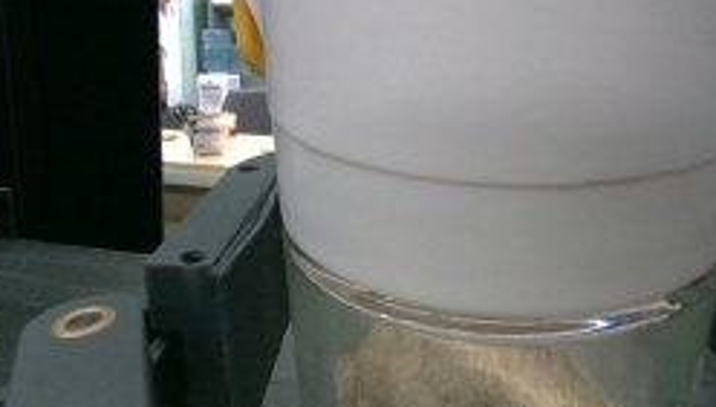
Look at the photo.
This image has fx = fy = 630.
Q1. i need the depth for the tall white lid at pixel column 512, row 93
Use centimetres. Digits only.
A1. 5.4

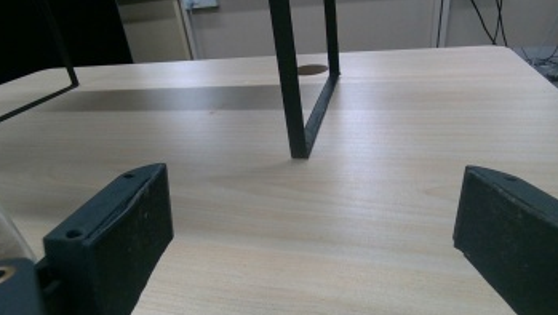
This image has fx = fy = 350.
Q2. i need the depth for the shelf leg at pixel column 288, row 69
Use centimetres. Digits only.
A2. 29.2

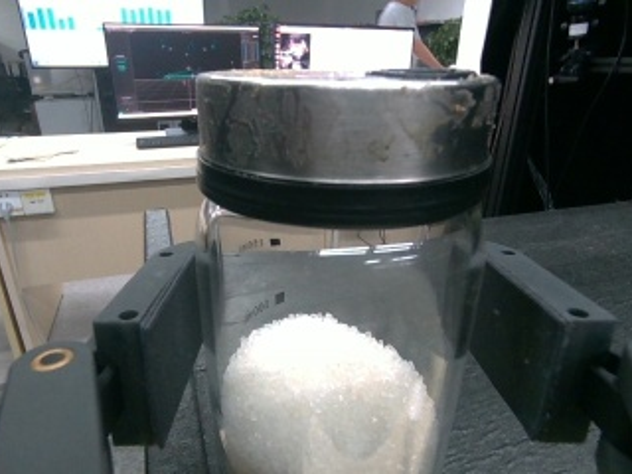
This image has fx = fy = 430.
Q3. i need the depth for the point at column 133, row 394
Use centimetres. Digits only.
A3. 7.2

